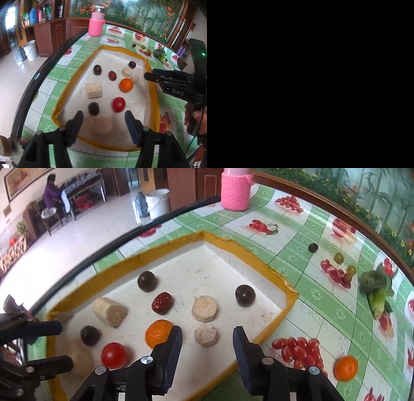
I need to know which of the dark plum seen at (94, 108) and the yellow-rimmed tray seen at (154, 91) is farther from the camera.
Given the dark plum seen at (94, 108) and the yellow-rimmed tray seen at (154, 91), the farther one from the lens is the yellow-rimmed tray.
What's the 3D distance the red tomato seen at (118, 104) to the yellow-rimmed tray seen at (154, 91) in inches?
A straight line from the red tomato seen at (118, 104) to the yellow-rimmed tray seen at (154, 91) would be 4.1 inches long.
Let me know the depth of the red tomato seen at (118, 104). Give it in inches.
In camera coordinates, the red tomato seen at (118, 104) has a depth of 6.3 inches.
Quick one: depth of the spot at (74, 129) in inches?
The picture puts the spot at (74, 129) at a depth of 2.9 inches.
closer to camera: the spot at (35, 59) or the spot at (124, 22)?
Looking at the spot at (35, 59) and the spot at (124, 22), what sits nearer the lens is the spot at (124, 22).
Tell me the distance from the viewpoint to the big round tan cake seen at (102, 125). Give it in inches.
The distance from the camera to the big round tan cake seen at (102, 125) is 4.9 inches.
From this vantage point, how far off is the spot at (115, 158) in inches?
The camera sees the spot at (115, 158) at a depth of 4.4 inches.
